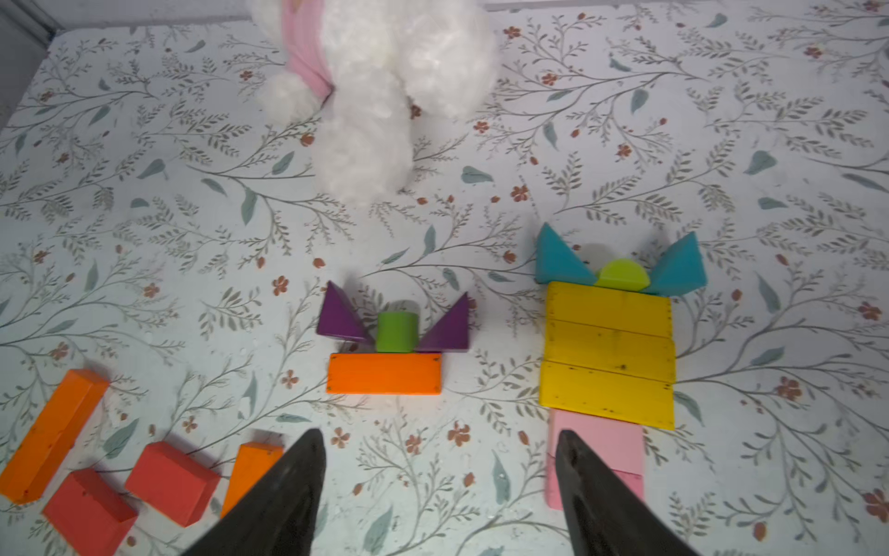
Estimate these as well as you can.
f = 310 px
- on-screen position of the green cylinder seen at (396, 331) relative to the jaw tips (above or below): above
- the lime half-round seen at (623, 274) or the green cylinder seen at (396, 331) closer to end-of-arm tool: the green cylinder
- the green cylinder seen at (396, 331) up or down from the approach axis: down
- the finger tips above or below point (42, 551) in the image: above
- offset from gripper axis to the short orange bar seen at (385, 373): left: 45 millimetres; down: 86 millimetres
